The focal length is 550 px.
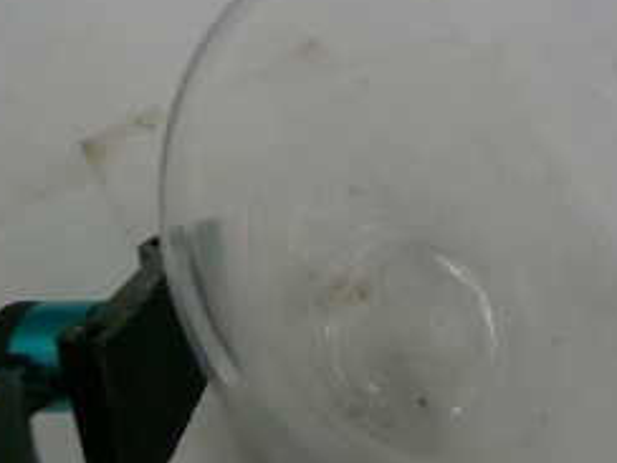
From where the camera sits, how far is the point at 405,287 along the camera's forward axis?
0.455ft

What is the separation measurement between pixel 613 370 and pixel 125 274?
12.4 cm

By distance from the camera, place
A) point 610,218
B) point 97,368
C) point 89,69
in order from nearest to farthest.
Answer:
point 97,368
point 610,218
point 89,69

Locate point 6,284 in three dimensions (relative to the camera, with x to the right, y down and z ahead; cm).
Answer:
(-7.3, 1.3, 14.4)

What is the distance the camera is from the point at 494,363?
0.131m

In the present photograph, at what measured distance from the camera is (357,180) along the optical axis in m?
0.150

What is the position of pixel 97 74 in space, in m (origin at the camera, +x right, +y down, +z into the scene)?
(-0.060, -0.045, 0.165)

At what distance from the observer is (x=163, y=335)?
78 millimetres

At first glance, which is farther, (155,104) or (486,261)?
(155,104)

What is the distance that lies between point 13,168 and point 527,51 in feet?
0.495

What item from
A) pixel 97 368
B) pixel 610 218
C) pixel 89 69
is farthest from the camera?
pixel 89 69

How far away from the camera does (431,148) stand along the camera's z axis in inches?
6.01

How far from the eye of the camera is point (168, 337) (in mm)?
79

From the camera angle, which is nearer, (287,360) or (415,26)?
(287,360)

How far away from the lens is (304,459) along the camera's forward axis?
0.358ft

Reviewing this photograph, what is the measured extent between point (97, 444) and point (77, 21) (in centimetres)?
14.4

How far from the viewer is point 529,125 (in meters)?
0.154

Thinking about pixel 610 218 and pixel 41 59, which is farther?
pixel 41 59

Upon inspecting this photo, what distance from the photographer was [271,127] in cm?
15.7

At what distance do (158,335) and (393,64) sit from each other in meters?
0.117

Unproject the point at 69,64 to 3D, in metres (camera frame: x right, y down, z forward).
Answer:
(-0.068, -0.048, 0.167)

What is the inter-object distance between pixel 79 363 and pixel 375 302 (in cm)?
8.3
